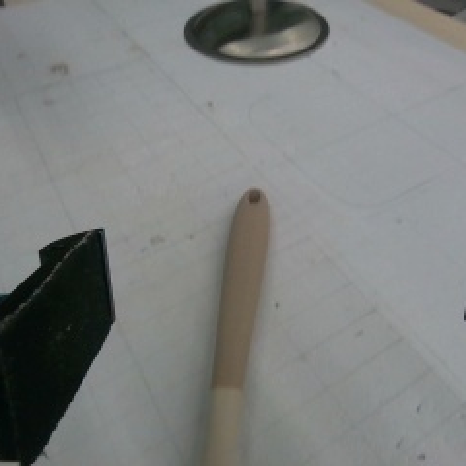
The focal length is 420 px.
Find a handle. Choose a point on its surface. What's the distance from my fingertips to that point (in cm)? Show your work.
Where the fingertips would meet: pixel (277, 257), depth ≈ 11.2 cm
Handle: pixel (245, 257), depth ≈ 22.6 cm
Ahead = object depth - fingertip depth = 22.6 - 11.2 = 11.4 cm
Right of the fingertips ≈ -0.8 cm
Down from the fingertips ≈ 0.7 cm
Total distance = √(ahead² + right² + down²) = √(11.4² + (-0.8)² + 0.7²) = 11.4 cm
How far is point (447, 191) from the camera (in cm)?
27.5
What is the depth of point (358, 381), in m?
0.19
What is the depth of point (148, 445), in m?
0.18
